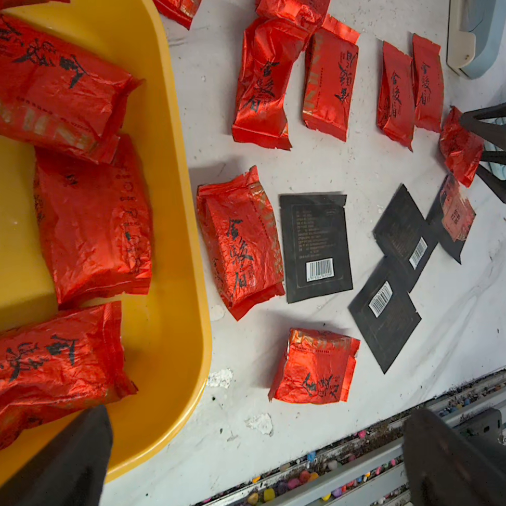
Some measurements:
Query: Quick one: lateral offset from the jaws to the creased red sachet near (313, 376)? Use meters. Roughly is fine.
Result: 0.04 meters to the right.
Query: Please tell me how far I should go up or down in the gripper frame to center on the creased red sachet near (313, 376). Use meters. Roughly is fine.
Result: 0.14 meters down.
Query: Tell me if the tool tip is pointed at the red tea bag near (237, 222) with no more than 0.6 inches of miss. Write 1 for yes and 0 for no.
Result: 0
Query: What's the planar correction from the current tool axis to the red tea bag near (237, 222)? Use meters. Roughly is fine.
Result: 0.02 meters to the left, 0.02 meters down.
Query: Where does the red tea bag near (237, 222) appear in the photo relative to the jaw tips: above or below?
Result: Above.
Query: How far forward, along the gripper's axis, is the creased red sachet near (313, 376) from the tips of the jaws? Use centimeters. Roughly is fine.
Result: 14 centimeters.
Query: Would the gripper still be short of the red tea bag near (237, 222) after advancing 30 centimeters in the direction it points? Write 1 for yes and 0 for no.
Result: 0
